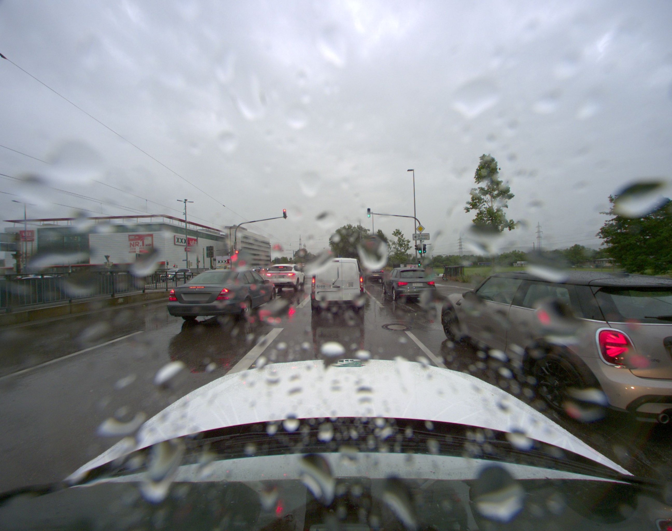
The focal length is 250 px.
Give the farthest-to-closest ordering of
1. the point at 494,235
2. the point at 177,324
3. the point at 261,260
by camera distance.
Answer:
the point at 494,235, the point at 261,260, the point at 177,324

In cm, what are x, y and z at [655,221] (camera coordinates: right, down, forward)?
(3464, -467, 2765)

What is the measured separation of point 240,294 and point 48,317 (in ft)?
18.5

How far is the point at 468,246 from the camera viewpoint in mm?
21827

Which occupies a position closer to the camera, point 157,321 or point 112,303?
point 157,321

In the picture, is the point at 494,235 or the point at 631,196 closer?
the point at 494,235

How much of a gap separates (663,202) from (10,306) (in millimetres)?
46857

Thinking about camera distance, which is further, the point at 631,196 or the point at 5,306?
the point at 631,196

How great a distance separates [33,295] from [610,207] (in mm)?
49437

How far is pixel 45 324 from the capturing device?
6.63 m

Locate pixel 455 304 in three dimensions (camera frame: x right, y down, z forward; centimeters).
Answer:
(218, 77, 479)

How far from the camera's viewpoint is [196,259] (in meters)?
6.22

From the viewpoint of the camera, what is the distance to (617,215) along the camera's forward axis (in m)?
31.6

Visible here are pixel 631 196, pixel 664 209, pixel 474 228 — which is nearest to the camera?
pixel 474 228

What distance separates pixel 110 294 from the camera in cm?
921

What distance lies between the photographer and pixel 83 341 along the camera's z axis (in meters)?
8.14

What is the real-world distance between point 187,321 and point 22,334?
159 inches

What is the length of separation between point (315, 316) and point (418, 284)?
4.39m

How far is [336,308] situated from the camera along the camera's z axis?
769cm

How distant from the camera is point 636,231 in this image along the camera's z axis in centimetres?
2912

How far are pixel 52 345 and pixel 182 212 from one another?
45483 mm

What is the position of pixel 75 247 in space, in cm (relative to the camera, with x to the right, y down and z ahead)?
(-2027, -121, 1921)

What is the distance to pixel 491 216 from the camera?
1609 centimetres
